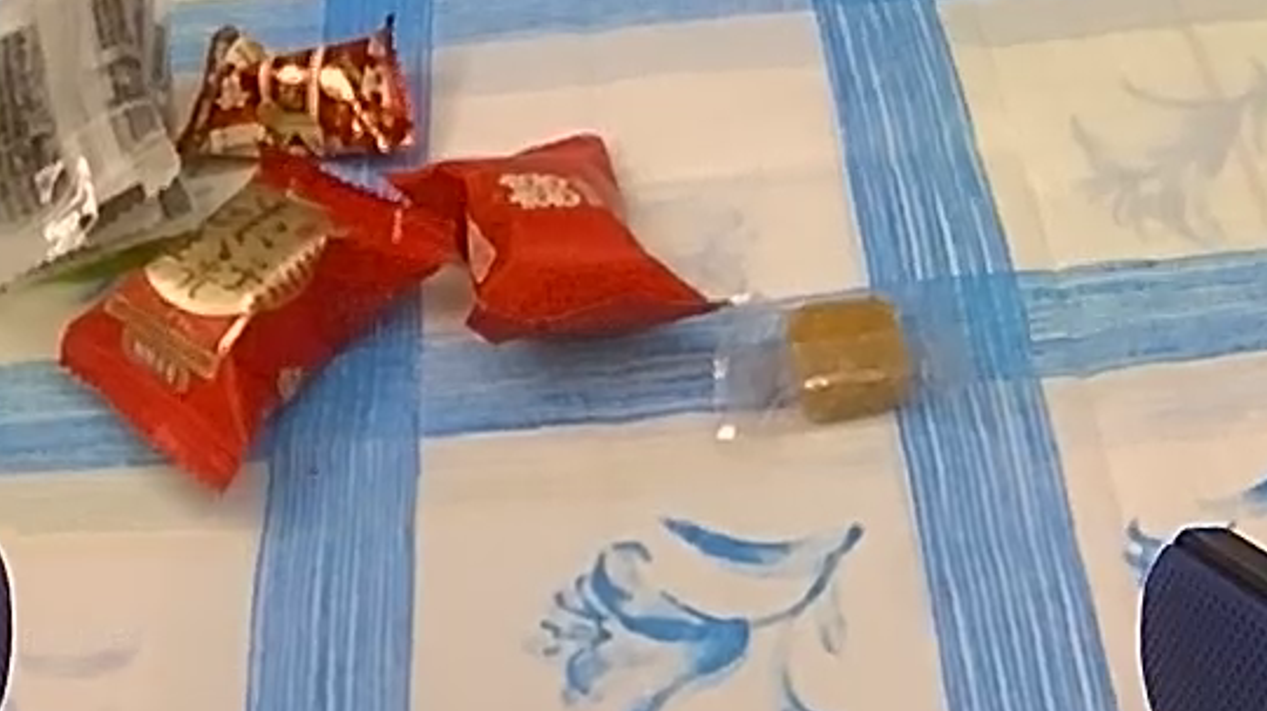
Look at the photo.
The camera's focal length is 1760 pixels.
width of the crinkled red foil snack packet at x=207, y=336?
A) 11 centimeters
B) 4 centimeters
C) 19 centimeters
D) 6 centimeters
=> B
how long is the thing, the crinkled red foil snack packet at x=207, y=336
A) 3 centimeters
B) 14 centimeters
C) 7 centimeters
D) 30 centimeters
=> C
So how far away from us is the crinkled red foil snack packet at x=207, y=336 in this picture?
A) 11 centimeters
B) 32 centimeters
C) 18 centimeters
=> B
